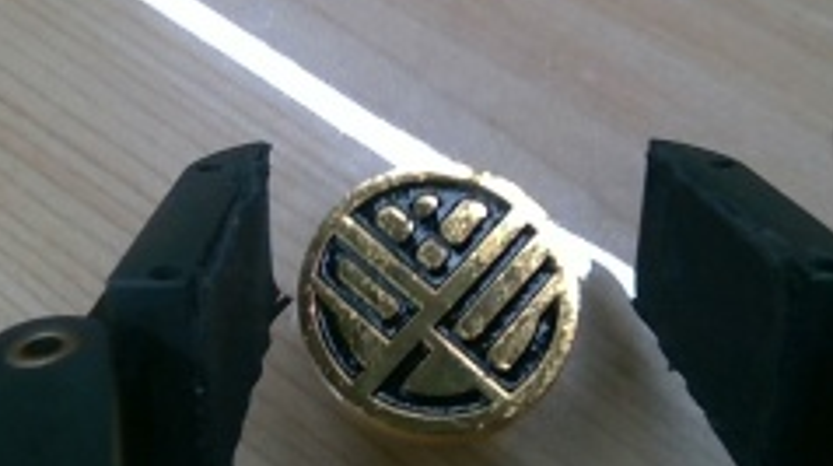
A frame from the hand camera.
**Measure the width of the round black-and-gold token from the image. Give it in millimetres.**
32 mm

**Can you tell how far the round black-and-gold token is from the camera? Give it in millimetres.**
88 mm

